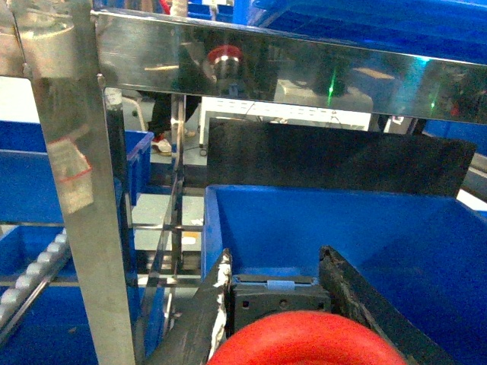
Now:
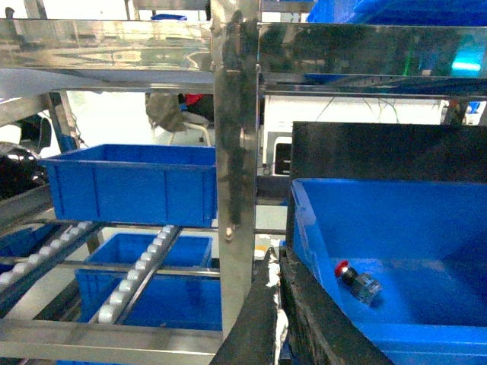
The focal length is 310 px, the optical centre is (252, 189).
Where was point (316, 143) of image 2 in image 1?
[233, 145]
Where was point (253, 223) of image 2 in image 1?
[124, 269]
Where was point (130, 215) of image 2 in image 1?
[22, 213]
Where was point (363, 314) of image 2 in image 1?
hidden
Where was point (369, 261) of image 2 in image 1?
[288, 269]
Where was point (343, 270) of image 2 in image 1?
hidden
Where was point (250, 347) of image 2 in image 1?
on the gripper
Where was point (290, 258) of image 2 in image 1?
on the gripper
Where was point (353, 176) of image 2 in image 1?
[274, 181]
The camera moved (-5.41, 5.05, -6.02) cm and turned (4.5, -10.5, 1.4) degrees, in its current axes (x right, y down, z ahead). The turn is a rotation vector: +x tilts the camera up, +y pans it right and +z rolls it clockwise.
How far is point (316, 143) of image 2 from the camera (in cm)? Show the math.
Same point in image 1: (233, 145)
Lens distortion: small
Corrected for the turn = (233, 145) rotated by (-4.5, 10.5, -1.4) degrees = (289, 169)
Shift in x = 289 - 316 = -27 px
Pixels from centre = 289 - 252 = 37 px
Depth = (focal length * move right - pixels from centre * move ahead) / shift = (310 * (-5.41) - 37 * (-6.02)) / (-27) = (-1677.1 - (-222.74)) / (-27) = -1454.36 / (-27) = 53.9 cm
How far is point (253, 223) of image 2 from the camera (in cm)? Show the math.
Same point in image 1: (124, 269)
Lens distortion: small
Corrected for the turn = (124, 269) rotated by (-4.5, 10.5, -1.4) degrees = (187, 293)
Shift in y = 293 - 223 = 70 px
Pixels from centre = 293 - 189 = 104 px
Depth = (focal length * move down - pixels from centre * move ahead) / shift = (310 * 5.05 - 104 * (-6.02)) / 70 = (1565.5 - (-626.08)) / 70 = 2191.58 / 70 = 31.3 cm
